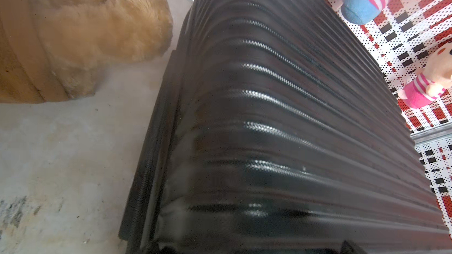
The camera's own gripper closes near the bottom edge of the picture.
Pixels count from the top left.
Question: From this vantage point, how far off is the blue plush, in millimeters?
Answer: Roughly 335 mm.

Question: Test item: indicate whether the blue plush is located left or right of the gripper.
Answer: Right, as far as I can tell.

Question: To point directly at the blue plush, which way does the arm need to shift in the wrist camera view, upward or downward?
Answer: Move up in the image.

